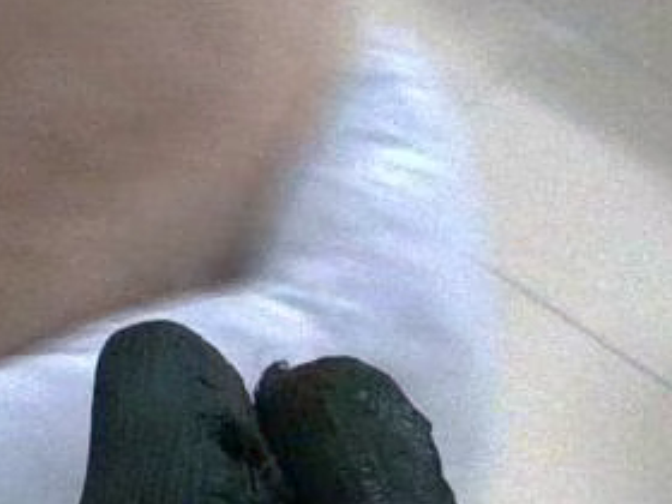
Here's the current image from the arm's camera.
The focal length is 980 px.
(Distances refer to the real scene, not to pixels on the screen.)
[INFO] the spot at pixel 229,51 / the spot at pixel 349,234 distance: 4.7 inches
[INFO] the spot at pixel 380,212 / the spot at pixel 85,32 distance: 7.4 inches
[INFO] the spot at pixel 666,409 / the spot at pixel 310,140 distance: 24.2 inches
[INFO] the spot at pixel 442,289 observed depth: 21.6 inches
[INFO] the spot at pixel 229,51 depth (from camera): 21.2 inches
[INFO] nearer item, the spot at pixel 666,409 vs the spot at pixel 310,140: the spot at pixel 310,140
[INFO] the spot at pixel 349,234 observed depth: 21.5 inches
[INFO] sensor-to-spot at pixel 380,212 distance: 22.0 inches
